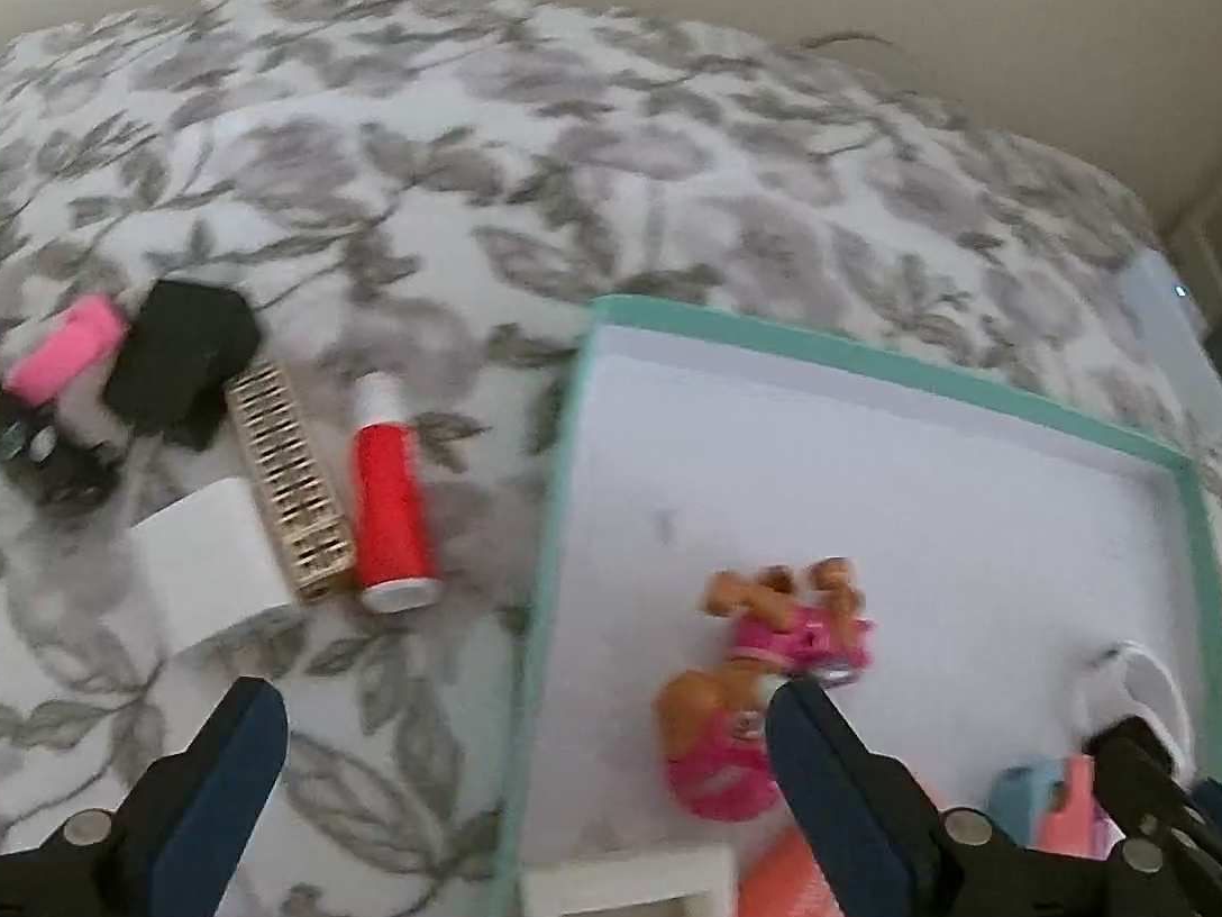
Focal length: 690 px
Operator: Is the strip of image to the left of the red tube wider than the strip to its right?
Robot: No
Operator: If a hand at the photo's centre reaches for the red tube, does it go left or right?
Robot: Left
